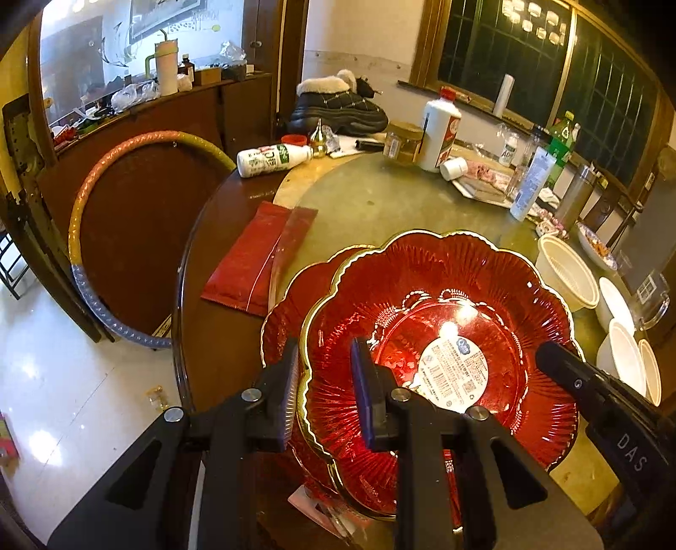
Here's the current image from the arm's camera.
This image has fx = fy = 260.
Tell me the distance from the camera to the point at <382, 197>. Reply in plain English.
Maybe 0.421 m.
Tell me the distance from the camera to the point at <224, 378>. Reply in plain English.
Maybe 0.213 m.
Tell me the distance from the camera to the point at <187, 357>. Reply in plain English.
Maybe 0.220 m.
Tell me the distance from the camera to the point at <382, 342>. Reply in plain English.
Maybe 0.141 m.
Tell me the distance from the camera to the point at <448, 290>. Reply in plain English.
Maybe 0.155 m.
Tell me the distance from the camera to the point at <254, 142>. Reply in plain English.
Maybe 1.320 m.
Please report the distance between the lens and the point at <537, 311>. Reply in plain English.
The depth is 0.127 m.
